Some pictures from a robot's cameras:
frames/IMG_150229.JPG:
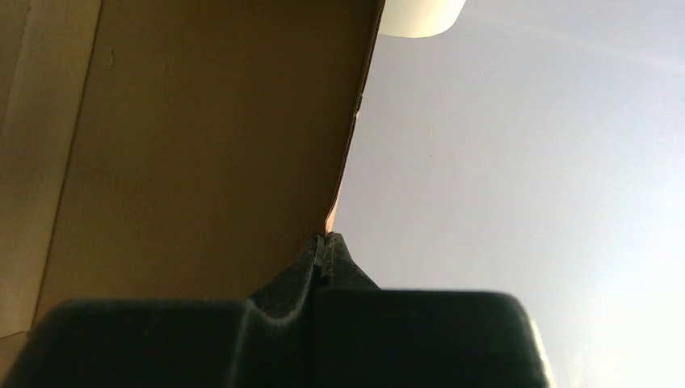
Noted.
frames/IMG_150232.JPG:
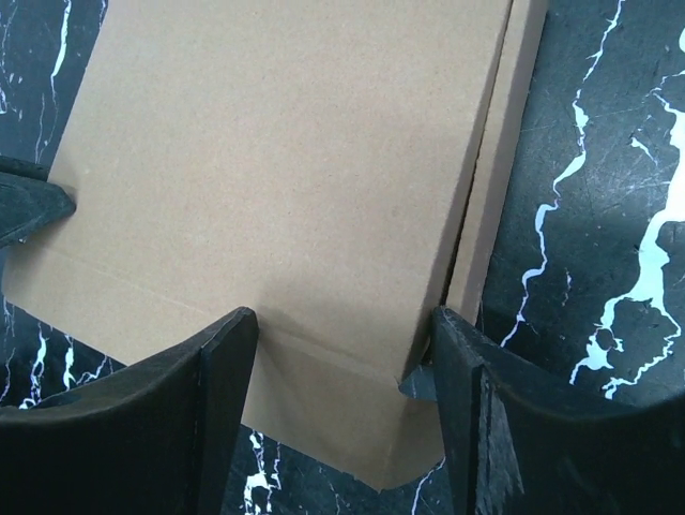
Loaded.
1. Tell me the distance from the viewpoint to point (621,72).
About 151 millimetres.
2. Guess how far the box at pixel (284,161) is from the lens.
About 162 millimetres.
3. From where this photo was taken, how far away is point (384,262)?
About 140 millimetres.
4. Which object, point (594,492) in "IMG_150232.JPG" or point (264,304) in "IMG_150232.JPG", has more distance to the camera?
Point (264,304) in "IMG_150232.JPG".
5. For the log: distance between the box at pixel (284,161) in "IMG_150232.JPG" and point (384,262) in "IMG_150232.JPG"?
About 52 millimetres.
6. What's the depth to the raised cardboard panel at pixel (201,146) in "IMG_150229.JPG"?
About 166 millimetres.
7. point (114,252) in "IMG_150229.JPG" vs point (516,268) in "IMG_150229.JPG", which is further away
Point (516,268) in "IMG_150229.JPG".
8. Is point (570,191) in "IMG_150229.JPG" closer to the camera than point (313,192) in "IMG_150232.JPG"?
No.
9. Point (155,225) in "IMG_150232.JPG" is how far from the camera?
About 185 millimetres.
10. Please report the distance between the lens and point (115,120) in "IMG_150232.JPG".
About 205 millimetres.
